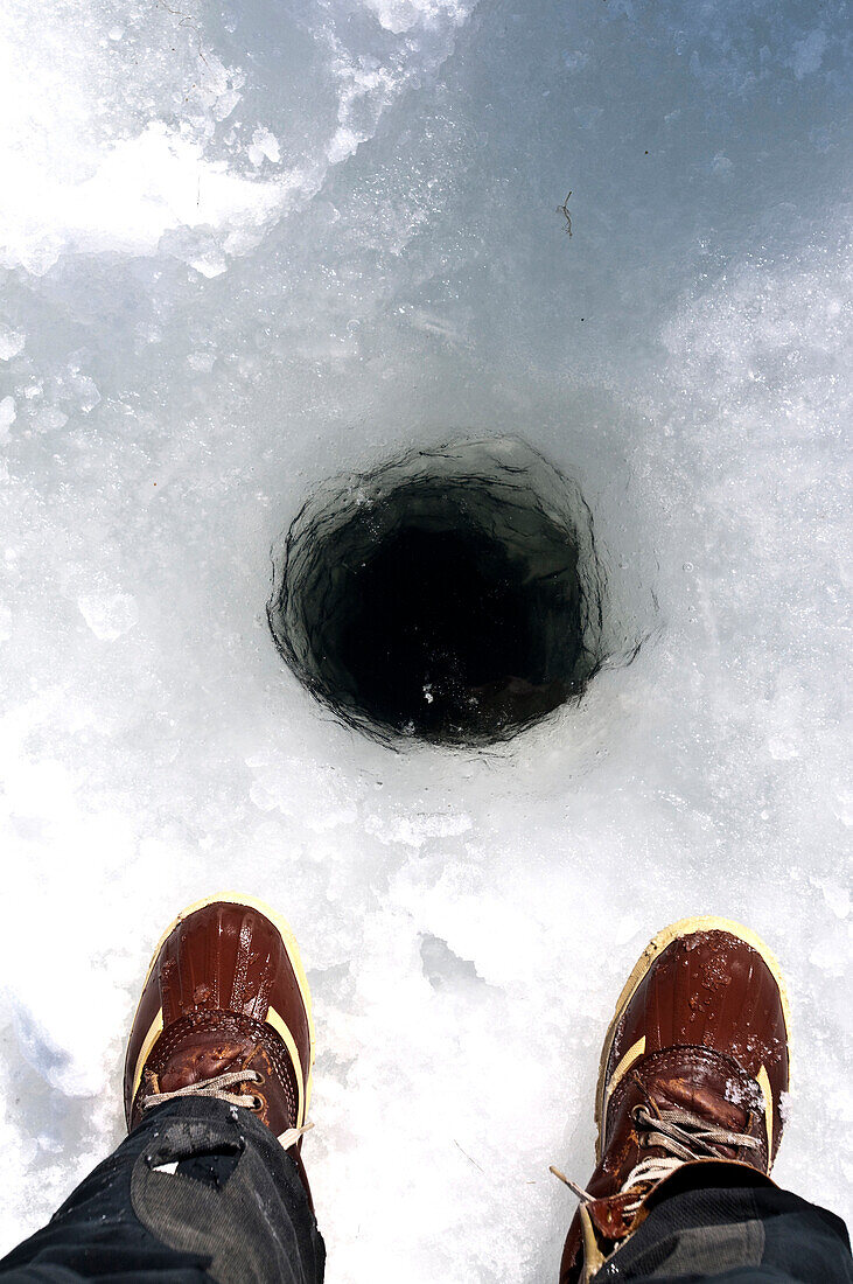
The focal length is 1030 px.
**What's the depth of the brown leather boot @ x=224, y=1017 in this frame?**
about 0.649 meters

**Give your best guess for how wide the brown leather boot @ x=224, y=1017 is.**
about 0.109 meters

